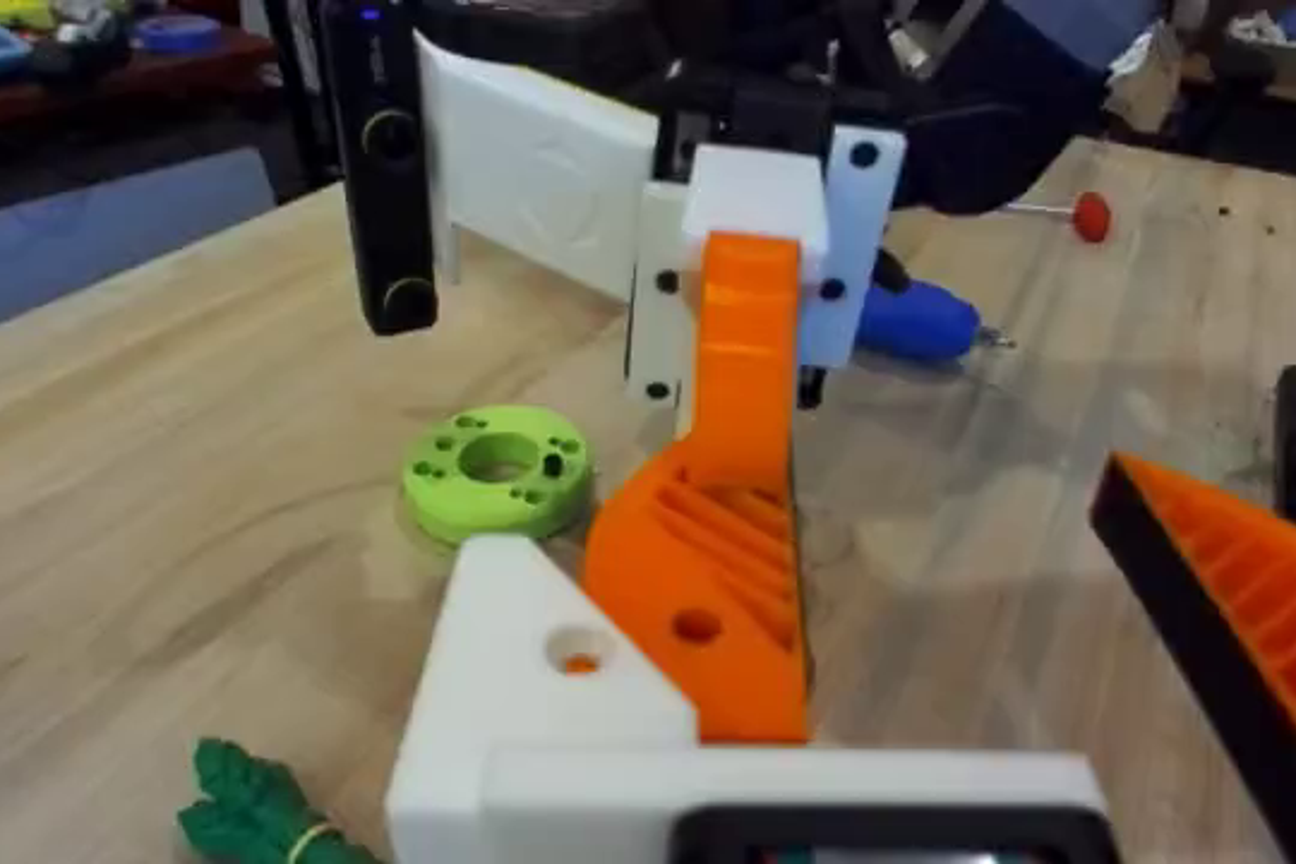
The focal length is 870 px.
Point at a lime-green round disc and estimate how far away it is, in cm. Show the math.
Location: (500, 466)
Edges: (405, 480), (591, 465)
Apparent size = √((591 − 405)² + (480 − 465)²) = 187 px
Actual size ≈ 8.5 cm
Distance = focal length × actual size / apparent size = 870 × 8.5 / 187 = 39.5 cm
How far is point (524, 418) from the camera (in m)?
0.439
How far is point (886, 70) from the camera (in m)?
0.304
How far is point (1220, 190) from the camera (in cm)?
77.8
